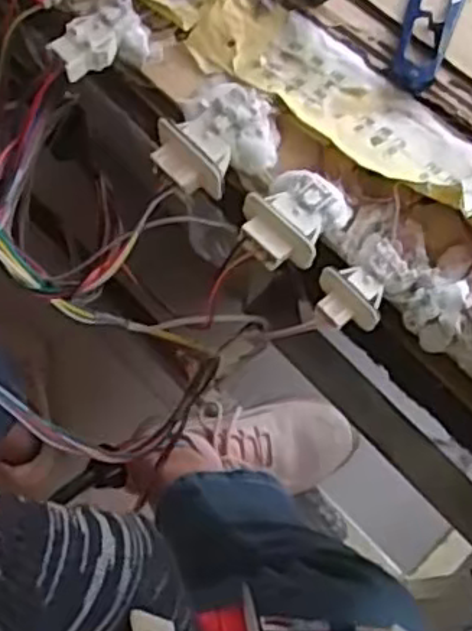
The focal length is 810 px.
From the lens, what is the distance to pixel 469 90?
0.41m

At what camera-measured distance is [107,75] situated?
1.296ft

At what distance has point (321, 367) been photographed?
0.54 meters

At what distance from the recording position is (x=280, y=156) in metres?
0.40

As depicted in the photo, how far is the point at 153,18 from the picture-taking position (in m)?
0.41

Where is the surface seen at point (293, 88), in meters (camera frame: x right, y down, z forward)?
(0.029, -0.113, 0.398)

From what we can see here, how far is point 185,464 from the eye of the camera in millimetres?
778

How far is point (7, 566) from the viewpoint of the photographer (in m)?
0.32

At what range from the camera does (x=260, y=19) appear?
416mm

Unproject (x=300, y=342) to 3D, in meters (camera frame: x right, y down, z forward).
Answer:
(0.042, 0.017, 0.536)

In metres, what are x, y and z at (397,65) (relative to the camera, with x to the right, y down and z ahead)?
(0.082, -0.127, 0.406)

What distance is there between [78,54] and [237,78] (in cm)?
8.0

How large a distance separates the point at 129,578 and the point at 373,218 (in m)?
0.19

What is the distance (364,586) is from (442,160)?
251 mm

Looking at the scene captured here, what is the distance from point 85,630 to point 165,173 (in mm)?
198

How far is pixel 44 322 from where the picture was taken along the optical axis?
1108mm
